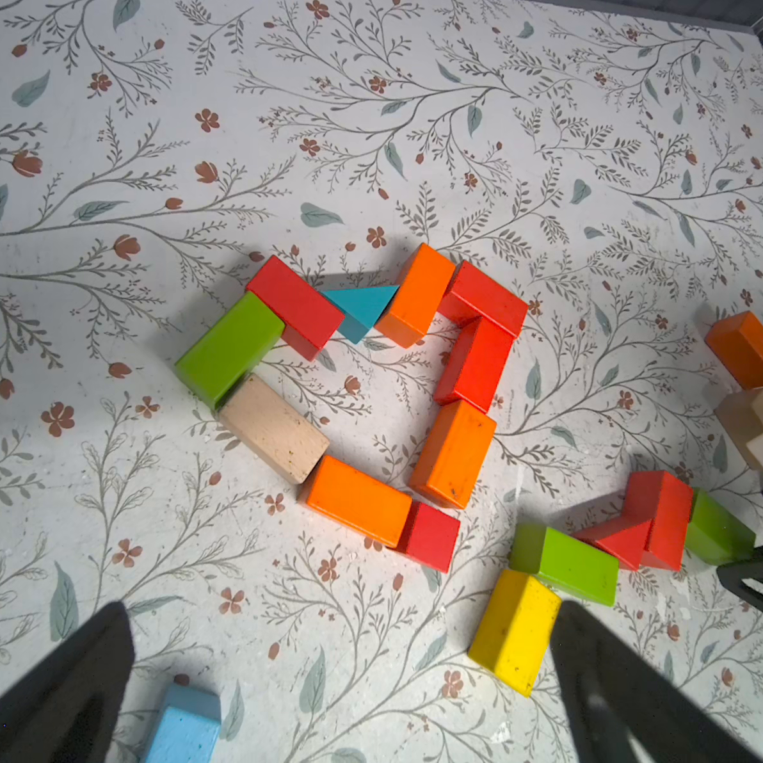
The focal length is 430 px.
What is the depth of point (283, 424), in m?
0.24
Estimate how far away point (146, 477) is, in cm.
24.5
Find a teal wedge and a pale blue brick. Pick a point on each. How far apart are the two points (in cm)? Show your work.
Teal wedge: at (360, 311), depth ≈ 27.7 cm
Pale blue brick: at (184, 727), depth ≈ 20.3 cm
Offset in the image plane ≈ 21.3 cm
Depth offset = 27.7 − 20.3 = 7.4 cm
Straight-line distance = √(offset in the image plane² + depth offset²) = √(21.3² + 7.4²) = 22.5 cm
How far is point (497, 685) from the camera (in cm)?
27.6
